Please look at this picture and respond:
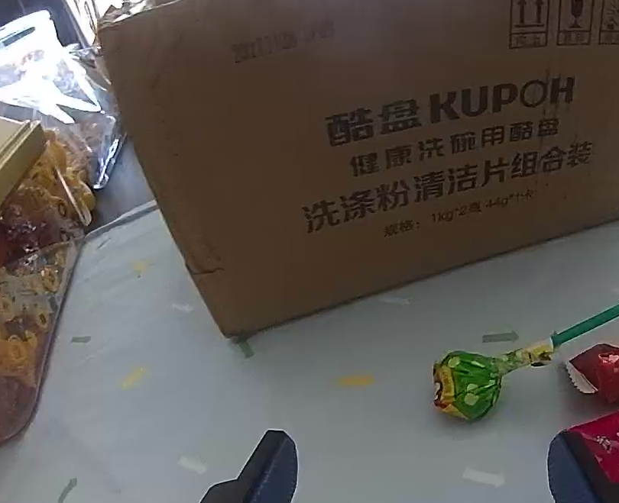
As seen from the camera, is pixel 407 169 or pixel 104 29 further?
pixel 407 169

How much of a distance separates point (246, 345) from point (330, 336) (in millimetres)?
40

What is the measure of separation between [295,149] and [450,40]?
0.066 m

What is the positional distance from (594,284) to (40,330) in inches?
11.90

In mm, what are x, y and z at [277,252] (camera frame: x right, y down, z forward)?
(-13, 0, 191)

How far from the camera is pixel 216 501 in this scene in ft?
0.278

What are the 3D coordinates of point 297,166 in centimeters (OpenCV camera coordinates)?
(-0.5, -3.1, 16.9)

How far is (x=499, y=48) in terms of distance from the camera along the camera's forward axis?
0.149 metres

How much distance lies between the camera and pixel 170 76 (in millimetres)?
140

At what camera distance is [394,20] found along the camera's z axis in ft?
0.459

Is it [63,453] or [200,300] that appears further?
[200,300]

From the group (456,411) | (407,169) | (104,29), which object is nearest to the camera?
(104,29)

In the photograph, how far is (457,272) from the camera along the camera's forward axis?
0.715ft

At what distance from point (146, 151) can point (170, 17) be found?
0.046 meters

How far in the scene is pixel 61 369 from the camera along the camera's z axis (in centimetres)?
23.5

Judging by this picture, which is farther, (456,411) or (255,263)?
(255,263)

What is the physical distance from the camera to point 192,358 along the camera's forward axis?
21.6 cm

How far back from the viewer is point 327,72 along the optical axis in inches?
5.85

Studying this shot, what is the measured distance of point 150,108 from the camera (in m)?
0.145

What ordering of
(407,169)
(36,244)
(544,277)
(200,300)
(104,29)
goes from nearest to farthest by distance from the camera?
(104,29) → (407,169) → (544,277) → (200,300) → (36,244)

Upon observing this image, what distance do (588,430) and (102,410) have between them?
0.212m

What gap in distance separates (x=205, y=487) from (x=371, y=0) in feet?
0.591

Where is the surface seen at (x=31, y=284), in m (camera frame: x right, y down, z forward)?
(-0.174, 0.013, 0.255)
